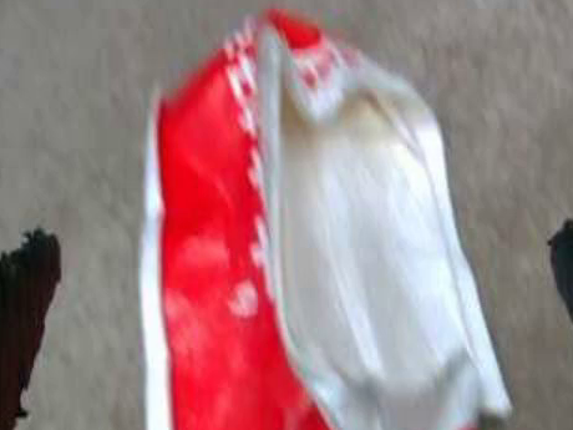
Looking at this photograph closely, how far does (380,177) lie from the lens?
0.578 feet

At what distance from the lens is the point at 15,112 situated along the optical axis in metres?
0.24

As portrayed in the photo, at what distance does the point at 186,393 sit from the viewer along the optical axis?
0.526 feet

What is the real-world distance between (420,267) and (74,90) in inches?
5.59

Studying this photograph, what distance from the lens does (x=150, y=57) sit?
8.84 inches

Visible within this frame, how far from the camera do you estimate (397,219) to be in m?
0.17

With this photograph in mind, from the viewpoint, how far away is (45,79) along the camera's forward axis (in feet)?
0.79

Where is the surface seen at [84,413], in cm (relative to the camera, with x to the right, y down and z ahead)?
(-6.1, 4.5, 17.8)

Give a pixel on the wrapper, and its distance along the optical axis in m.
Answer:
(244,408), 0.154 m

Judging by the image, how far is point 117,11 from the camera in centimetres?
23.9

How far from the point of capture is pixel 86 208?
0.678ft

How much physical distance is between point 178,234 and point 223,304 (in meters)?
0.02

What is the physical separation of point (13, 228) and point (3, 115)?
0.144 feet

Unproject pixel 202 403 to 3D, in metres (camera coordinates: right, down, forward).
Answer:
(-0.022, 0.037, 0.158)
